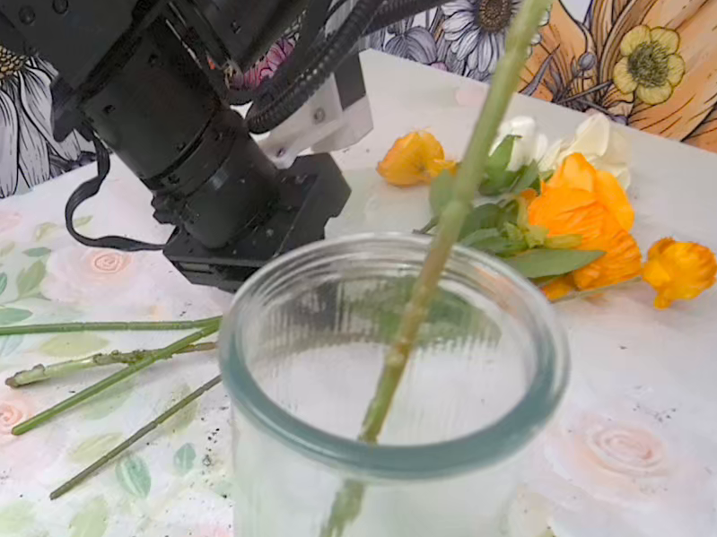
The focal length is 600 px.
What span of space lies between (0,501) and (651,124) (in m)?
0.653

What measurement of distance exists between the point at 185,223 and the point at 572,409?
0.246 metres

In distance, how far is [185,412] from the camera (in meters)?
0.368

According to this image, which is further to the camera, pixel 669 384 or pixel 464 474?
pixel 669 384

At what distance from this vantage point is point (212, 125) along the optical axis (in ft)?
0.968

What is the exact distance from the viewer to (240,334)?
5.08 inches

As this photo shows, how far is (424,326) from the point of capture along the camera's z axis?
6.23 inches

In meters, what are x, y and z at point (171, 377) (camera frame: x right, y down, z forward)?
(-0.124, 0.068, 0.391)

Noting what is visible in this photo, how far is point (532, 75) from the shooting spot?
2.526ft

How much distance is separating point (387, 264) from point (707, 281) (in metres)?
0.341

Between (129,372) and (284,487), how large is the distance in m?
0.296

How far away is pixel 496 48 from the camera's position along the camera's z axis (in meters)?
0.788

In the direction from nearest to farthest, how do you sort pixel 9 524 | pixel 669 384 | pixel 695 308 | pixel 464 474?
pixel 464 474
pixel 9 524
pixel 669 384
pixel 695 308

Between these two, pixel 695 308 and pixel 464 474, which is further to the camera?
pixel 695 308

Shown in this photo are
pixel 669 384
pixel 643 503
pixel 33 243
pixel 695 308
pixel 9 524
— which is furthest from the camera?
pixel 33 243

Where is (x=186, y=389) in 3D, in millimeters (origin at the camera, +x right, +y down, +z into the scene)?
(-112, 74, 383)

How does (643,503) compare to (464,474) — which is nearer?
(464,474)

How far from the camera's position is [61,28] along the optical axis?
0.768 ft

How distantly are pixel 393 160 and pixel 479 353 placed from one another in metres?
0.436

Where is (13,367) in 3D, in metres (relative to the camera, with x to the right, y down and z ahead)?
(-0.247, 0.062, 0.386)

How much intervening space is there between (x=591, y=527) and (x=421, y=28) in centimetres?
64.1

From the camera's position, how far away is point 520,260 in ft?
1.542

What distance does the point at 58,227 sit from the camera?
1.751 feet
